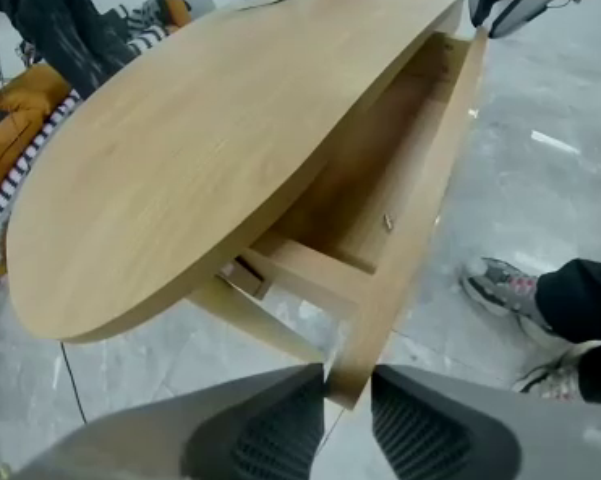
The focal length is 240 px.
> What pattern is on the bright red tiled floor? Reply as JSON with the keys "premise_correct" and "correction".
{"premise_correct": false, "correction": "The floor is grey, not bright red."}
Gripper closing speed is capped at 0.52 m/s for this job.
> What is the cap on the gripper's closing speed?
0.52 m/s
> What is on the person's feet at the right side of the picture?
Sneakers
> Need depth of the spot at pixel <378, 206> from the camera. Use meters. Leave out the unit.
0.213
> What's the camera depth reading for the spot at pixel <238, 115>? Use meters. Leave out the unit.
0.141
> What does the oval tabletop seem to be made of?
Light-coloured wood
